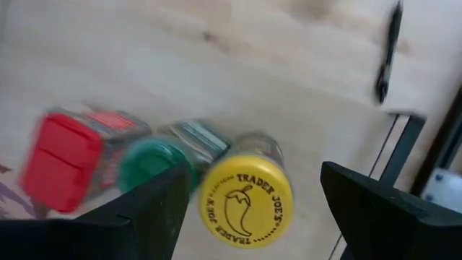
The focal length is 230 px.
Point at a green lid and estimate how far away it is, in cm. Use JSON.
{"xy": [157, 152], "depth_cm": 13.2}
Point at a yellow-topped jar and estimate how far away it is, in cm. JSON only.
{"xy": [246, 206], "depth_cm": 11.6}
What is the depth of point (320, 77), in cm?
35.0
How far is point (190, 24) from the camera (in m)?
0.365
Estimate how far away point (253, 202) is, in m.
0.115
